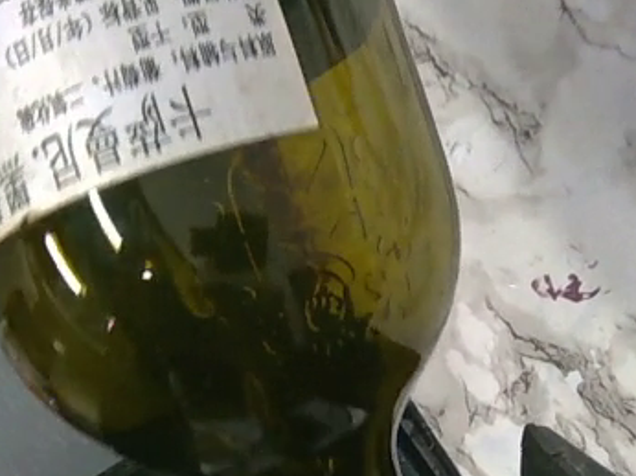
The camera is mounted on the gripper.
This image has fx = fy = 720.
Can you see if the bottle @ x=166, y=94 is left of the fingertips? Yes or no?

yes

